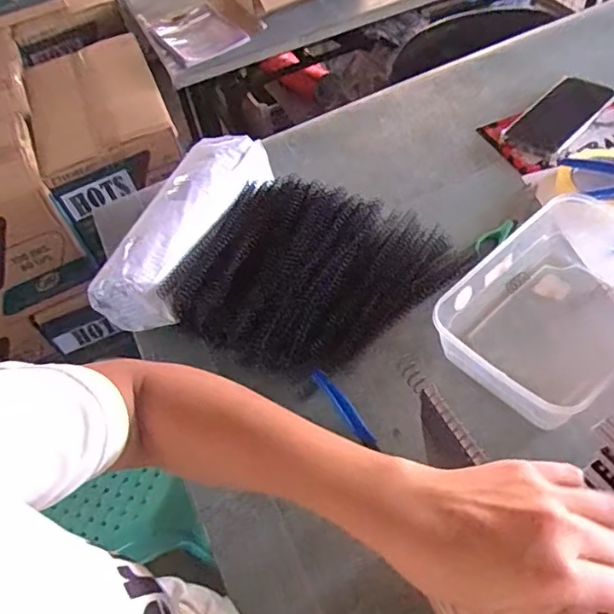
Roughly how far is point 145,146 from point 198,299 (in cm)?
74.5

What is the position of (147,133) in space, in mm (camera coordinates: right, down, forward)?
(-335, -365, 1194)

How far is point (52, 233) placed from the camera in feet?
4.098

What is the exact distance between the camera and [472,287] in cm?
57.0

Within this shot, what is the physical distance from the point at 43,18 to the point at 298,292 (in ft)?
5.525

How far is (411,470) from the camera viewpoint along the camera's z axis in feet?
0.952

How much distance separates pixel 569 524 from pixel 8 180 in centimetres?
125.7

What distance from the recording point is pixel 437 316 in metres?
0.537

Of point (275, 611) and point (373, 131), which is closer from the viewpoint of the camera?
point (275, 611)

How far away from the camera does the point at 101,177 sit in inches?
47.33

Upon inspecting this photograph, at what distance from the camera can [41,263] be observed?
129.9cm

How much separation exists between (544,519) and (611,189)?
0.546m

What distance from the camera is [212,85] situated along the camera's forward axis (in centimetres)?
158.2

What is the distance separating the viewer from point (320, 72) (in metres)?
1.839

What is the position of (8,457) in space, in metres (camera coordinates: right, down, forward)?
(-0.155, 0.078, 0.294)

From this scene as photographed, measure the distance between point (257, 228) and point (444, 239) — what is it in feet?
0.727

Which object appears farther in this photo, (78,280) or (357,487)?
(78,280)

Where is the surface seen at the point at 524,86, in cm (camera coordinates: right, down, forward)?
(31.8, -32.3, 83.1)

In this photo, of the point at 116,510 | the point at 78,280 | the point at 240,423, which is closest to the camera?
the point at 240,423

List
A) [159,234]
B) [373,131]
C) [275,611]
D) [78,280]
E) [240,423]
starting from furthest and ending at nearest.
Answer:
[78,280], [373,131], [159,234], [275,611], [240,423]

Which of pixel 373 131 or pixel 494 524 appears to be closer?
pixel 494 524

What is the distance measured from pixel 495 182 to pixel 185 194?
0.397m

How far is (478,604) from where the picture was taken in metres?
0.259
